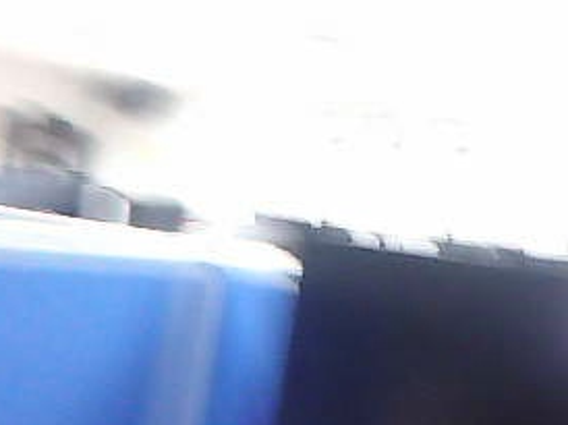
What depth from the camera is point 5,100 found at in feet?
17.125

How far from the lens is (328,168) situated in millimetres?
5593

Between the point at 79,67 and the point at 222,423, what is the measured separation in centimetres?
476.2

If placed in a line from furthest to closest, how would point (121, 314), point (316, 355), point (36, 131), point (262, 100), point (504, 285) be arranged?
point (262, 100) > point (36, 131) > point (121, 314) > point (316, 355) > point (504, 285)

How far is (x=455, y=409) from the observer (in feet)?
1.895

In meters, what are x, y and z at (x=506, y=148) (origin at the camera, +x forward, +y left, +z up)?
(5.179, -1.246, 0.362)

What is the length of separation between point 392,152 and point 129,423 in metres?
4.596

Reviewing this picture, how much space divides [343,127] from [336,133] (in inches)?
2.08

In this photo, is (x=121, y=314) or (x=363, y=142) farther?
(x=363, y=142)

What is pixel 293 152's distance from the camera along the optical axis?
572.4 centimetres

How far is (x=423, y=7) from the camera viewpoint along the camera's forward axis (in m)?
4.736

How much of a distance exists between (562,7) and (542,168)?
101.7cm

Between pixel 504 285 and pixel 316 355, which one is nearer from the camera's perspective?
pixel 504 285

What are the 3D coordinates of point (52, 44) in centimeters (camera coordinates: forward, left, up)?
(538.2, 124.7, 92.0)

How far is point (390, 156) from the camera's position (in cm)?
542.8

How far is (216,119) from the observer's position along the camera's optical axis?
18.907 feet

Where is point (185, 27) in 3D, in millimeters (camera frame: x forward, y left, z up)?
(5694, 574, 1091)

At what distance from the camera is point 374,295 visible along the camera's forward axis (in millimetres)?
626

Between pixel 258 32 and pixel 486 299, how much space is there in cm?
509.4

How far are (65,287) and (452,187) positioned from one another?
450.3cm

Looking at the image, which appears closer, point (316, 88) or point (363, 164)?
point (363, 164)

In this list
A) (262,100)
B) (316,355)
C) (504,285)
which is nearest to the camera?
(504,285)

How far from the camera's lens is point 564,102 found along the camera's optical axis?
5251mm
